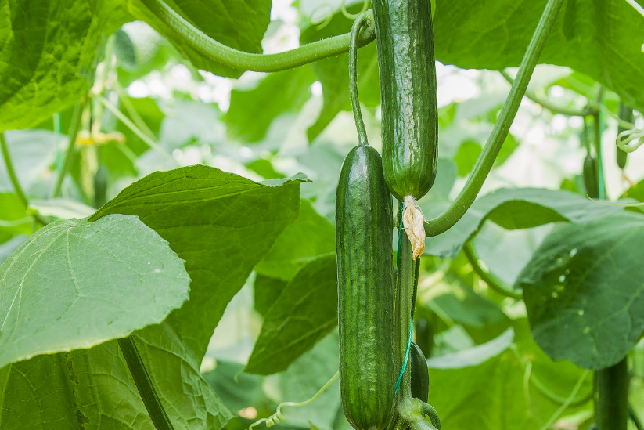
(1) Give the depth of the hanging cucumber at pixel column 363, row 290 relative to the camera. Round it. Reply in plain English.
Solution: The image puts the hanging cucumber at pixel column 363, row 290 at a depth of 48 centimeters.
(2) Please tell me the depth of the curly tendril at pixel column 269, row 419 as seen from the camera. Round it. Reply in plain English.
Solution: The depth at the curly tendril at pixel column 269, row 419 is 54 centimeters.
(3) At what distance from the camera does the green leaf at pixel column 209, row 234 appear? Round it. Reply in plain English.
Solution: The green leaf at pixel column 209, row 234 sits 61 centimeters from the camera.
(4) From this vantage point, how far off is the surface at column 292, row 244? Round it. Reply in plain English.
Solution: The surface at column 292, row 244 appears at a camera distance of 80 centimeters.
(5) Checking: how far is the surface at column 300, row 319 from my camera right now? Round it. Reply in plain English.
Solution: Seen from the camera, the surface at column 300, row 319 lies at a depth of 69 centimeters.
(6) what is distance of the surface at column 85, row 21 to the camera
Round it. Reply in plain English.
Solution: The distance between the lens and the surface at column 85, row 21 is 64 centimeters.
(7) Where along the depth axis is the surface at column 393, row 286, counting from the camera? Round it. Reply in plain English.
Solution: From the look of it, the surface at column 393, row 286 is 50 centimeters from the camera.
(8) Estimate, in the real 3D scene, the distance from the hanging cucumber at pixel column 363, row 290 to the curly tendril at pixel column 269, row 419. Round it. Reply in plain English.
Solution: In the real scene, the hanging cucumber at pixel column 363, row 290 and the curly tendril at pixel column 269, row 419 are separated by 11 centimeters, point to point.
